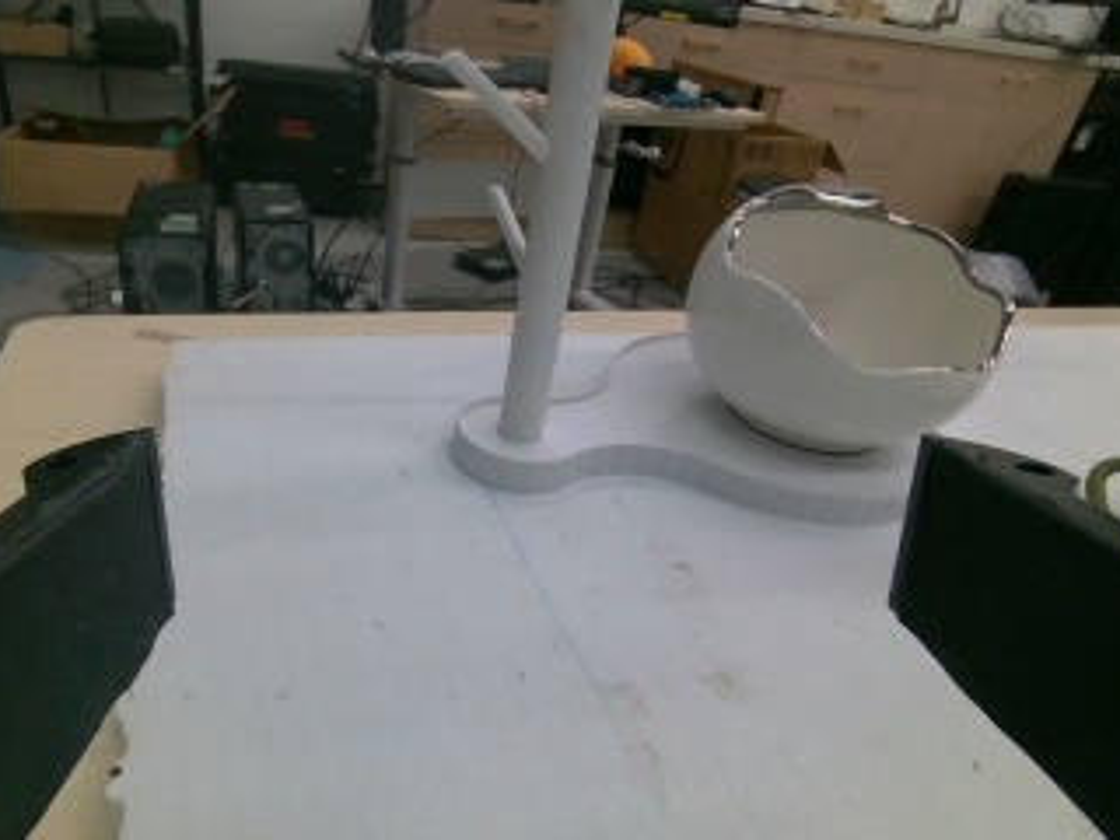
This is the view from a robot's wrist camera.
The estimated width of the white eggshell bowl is 13 centimeters.
